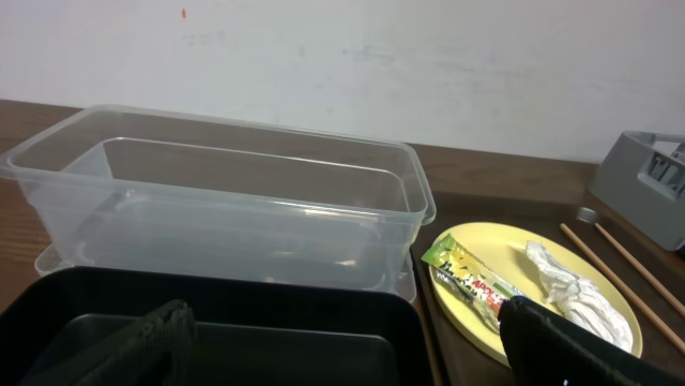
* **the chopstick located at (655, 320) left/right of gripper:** right
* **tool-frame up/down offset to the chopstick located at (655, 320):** down: 181mm
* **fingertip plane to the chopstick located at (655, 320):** 172mm
